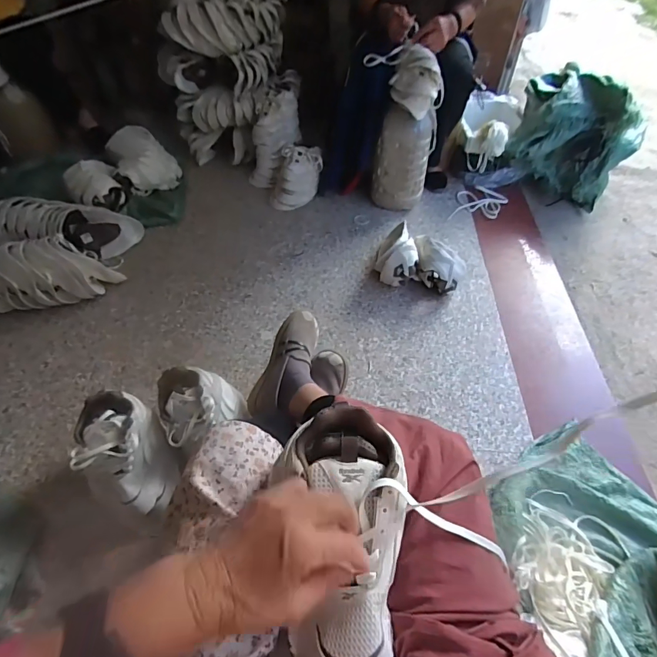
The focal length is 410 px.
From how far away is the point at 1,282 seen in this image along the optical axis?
1.082 metres

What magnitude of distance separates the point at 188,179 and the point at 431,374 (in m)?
1.220

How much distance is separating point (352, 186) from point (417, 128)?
0.323 m

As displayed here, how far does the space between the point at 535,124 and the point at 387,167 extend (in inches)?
24.61

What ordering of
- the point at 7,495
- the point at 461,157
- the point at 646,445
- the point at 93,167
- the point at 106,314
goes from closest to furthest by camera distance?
the point at 7,495, the point at 646,445, the point at 106,314, the point at 93,167, the point at 461,157

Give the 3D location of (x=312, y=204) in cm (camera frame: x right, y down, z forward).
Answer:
(-6.0, -45.9, 152.9)

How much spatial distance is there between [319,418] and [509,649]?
9.73 inches

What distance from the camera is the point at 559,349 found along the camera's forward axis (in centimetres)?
108.4

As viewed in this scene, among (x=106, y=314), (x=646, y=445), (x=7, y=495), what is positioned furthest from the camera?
(x=106, y=314)

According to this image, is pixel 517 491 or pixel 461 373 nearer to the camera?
pixel 517 491

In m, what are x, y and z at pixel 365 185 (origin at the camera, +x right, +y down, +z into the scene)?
(0.133, -0.520, 1.505)

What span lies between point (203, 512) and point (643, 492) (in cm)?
89.8

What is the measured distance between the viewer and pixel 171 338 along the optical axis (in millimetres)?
1078

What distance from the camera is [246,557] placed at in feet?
0.919

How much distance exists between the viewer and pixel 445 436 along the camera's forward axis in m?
0.478

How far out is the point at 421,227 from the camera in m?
1.423

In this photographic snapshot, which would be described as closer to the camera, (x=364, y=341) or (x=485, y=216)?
(x=364, y=341)

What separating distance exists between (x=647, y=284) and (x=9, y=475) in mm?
1863

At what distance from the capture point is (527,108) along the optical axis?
1.719 meters

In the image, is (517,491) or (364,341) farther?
(364,341)

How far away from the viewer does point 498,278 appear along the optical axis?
133.2cm

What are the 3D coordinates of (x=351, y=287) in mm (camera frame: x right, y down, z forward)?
(68, -120, 1222)

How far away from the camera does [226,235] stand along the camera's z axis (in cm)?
137.3
